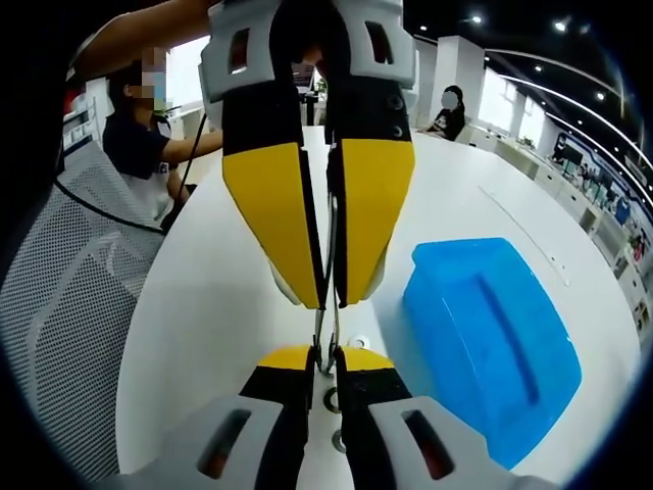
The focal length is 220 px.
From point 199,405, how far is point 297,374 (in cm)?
9.7

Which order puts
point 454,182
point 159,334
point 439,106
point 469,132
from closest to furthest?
point 159,334
point 454,182
point 469,132
point 439,106

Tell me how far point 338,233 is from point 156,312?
191mm

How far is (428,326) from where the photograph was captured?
0.133 meters

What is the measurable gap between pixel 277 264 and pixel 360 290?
24 mm

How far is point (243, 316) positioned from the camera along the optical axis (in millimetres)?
155

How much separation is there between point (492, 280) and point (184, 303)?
29.7cm

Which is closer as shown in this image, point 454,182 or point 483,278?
point 483,278

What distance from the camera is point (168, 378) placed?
0.106 metres

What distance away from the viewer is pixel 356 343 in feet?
0.479

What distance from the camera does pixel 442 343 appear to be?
0.376 feet

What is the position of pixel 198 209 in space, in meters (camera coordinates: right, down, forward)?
(-0.184, -0.057, 0.262)

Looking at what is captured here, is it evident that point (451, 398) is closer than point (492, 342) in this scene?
Yes

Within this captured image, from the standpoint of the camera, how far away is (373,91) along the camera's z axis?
4.8 cm

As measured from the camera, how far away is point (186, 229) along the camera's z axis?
230mm

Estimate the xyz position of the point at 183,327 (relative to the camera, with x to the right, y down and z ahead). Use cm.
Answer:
(-11.9, 6.3, 14.0)

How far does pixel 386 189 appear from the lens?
5.2 centimetres
